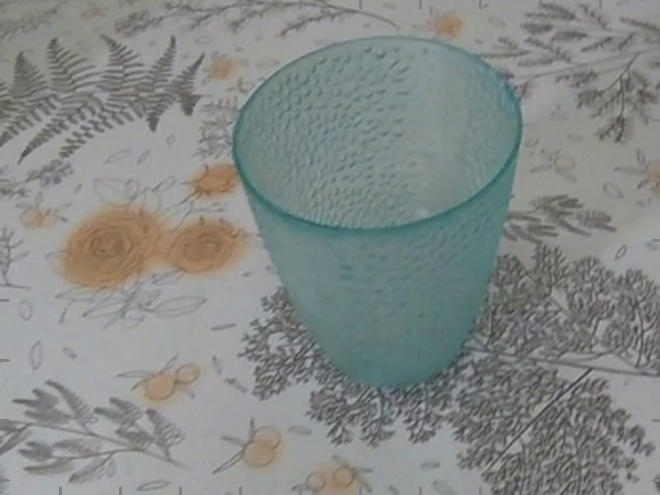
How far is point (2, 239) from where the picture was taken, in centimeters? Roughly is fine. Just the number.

33

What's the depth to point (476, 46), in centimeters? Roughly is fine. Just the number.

38

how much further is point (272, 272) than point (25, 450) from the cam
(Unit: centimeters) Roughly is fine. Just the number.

4

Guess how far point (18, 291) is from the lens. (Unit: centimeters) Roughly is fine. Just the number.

31

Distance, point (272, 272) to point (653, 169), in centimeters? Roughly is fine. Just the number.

16

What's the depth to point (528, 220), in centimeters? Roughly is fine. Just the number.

30

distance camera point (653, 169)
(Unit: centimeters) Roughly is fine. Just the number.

31

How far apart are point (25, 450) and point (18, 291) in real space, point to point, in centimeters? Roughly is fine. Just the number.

8

